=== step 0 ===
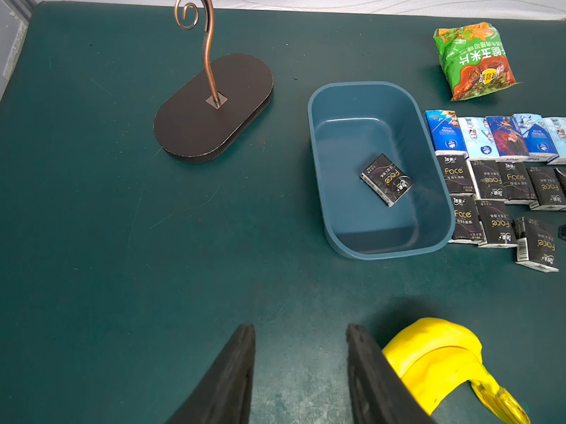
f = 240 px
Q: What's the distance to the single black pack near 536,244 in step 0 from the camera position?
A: about 30.0 centimetres
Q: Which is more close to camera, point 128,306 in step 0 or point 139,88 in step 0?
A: point 128,306 in step 0
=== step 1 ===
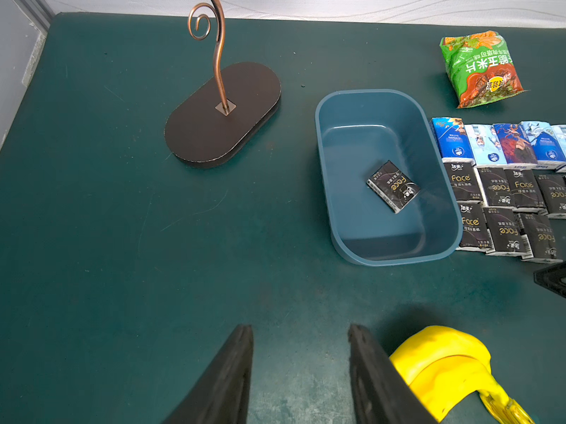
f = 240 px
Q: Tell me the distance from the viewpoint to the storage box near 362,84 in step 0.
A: about 33.6 centimetres
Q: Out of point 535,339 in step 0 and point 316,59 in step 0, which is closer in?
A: point 535,339 in step 0
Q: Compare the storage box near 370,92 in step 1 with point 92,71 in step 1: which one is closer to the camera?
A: the storage box near 370,92 in step 1
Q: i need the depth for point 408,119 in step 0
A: about 33.6 centimetres
